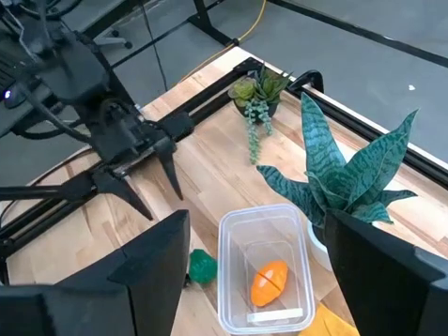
jaw alignment to the yellow cloth at 327,323 (metres; count right and up as positive):
(+0.118, -0.285)
move to the white plant pot at 318,252 in tool frame (metres; count right and up and forward as positive):
(+0.112, -0.207, +0.270)
forward TCP travel left to the yellow cloth at 327,323 (metres):
0.216
